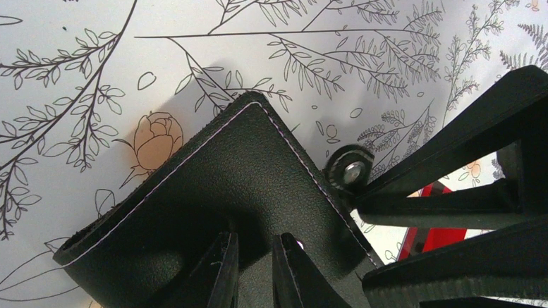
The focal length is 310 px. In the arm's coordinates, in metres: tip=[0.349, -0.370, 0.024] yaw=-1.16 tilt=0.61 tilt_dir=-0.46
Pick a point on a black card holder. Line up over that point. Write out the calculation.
Black card holder: pixel (241, 185)
Where the gripper would land: (252, 245)
Error right in the picture ~ -0.003 m
Error up in the picture ~ 0.020 m
Picture right, in the arm's axes = (cos(yaw), sin(yaw)) = (cos(-1.16), sin(-1.16)) = (0.399, -0.917)
Picture up, in the arm's axes = (-sin(yaw), cos(yaw)) = (0.917, 0.399)
Move = error right * picture right + error up * picture up = -0.003 * (0.399, -0.917) + 0.020 * (0.917, 0.399) = (0.017, 0.011) m
Target = tip + move = (0.349, -0.370) + (0.017, 0.011) = (0.366, -0.359) m
Length of the move = sqrt(0.017**2 + 0.011**2) = 0.02025 m
Lined up already (within 0.02 m)? 0.02025 >= 0.02, so no
